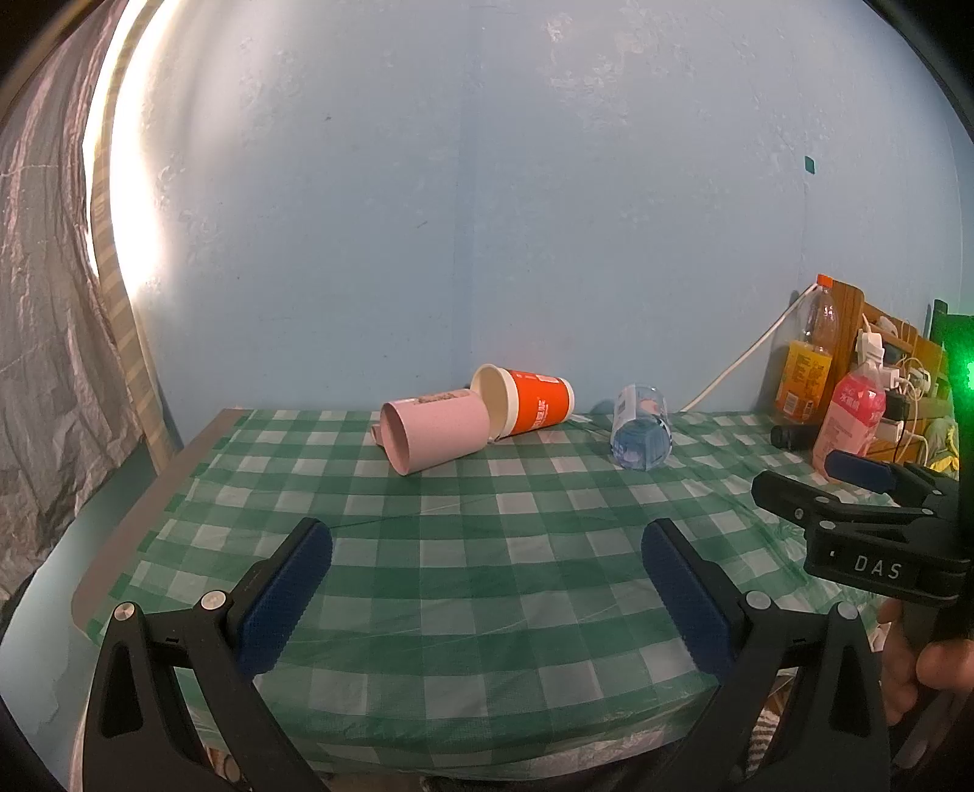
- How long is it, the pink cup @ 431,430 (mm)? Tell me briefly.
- around 121mm
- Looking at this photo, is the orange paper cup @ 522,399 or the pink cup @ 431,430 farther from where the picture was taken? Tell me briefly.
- The orange paper cup, by depth.
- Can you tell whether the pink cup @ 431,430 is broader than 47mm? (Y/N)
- Y
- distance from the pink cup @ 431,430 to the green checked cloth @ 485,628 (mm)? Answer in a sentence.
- That's roughly 186mm.
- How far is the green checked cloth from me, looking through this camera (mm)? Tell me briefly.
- About 219mm from the camera.
